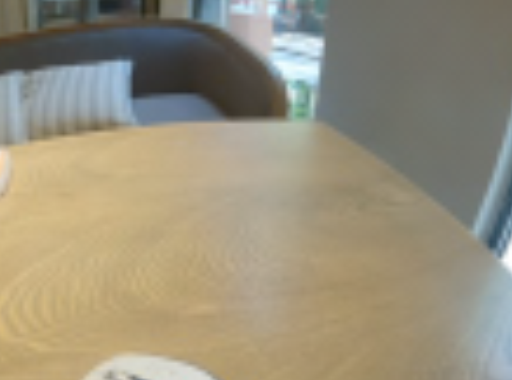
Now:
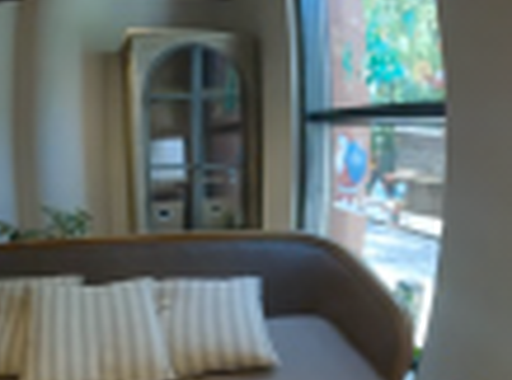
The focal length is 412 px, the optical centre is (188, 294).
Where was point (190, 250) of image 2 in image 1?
[60, 43]
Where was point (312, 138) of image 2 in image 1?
out of view
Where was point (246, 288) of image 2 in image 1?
[114, 69]
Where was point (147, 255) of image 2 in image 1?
[18, 52]
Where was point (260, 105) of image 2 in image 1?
out of view
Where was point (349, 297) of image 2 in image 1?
[224, 72]
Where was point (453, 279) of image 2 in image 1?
[339, 56]
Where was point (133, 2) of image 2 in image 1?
out of view
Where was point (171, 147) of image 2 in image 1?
out of view
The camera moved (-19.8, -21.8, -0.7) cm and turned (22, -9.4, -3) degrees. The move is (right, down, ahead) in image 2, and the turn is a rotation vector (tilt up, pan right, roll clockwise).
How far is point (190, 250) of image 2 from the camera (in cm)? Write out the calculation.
Same point in image 1: (60, 43)
Lens distortion: too large to triangulate
Depth by eye ≈ 146.5 cm
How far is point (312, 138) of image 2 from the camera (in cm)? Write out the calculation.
Same point in image 1: out of view, so can't triangulate
Depth by eye ≈ 215.7 cm
